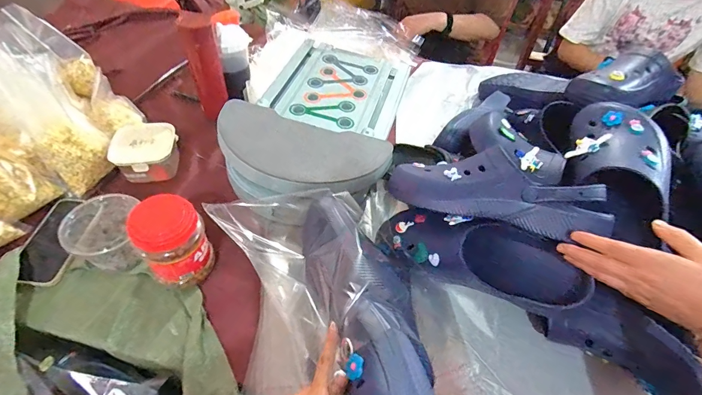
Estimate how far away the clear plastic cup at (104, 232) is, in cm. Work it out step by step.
Endpoints: (60, 244), (139, 201)
True span: about 14.7 cm
Span in pixels = sqrt((139 - 60)^2 + (244 - 201)^2) = 90 px
Focal length: about 350 px
Distance from the camera = focal length * true span / span in pixels = 350 * 14.7 / 90 = 57.2 cm
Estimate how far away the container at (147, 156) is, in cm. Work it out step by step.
Endpoints: (106, 154), (179, 154)
True span: about 14.4 cm
Span in pixels = 179 - 106 = 73 px
Distance from the camera = focal length * true span / span in pixels = 350 * 14.4 / 73 = 69.0 cm
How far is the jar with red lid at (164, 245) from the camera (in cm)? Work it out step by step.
Endpoints: (144, 199), (202, 280)
True span: about 15.2 cm
Span in pixels = sqrt((202 - 144)^2 + (280 - 199)^2) = 100 px
Distance from the camera = focal length * true span / span in pixels = 350 * 15.2 / 100 = 53.2 cm
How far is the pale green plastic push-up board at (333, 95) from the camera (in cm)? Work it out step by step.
Endpoints: (277, 76), (398, 108)
True span: about 29.5 cm
Span in pixels = sqrt((398 - 277)^2 + (108 - 76)^2) = 125 px
Distance from the camera = focal length * true span / span in pixels = 350 * 29.5 / 125 = 82.6 cm
